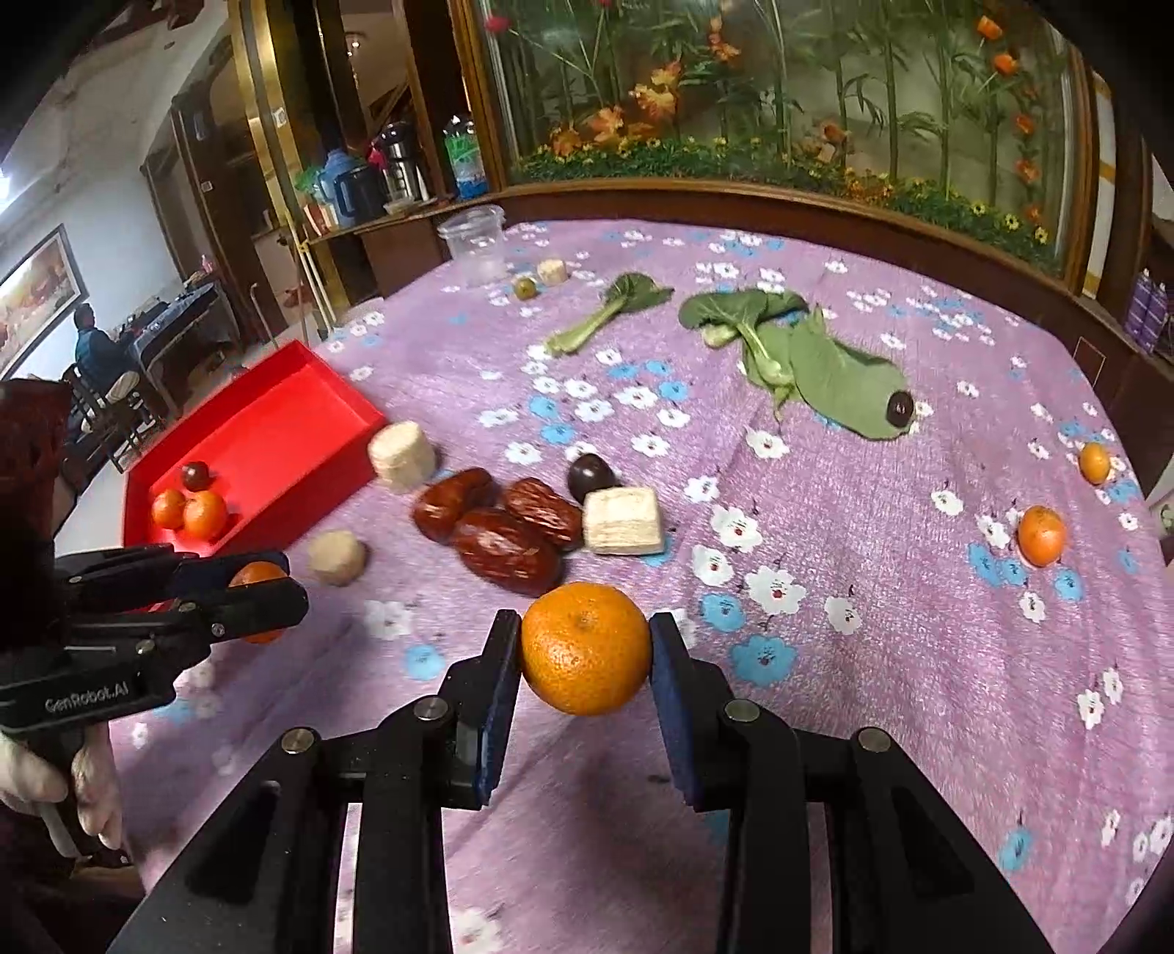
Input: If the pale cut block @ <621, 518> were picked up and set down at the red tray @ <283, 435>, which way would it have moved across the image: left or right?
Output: left
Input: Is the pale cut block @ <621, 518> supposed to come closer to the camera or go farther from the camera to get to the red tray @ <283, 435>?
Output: farther
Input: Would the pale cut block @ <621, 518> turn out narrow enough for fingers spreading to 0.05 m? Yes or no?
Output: yes
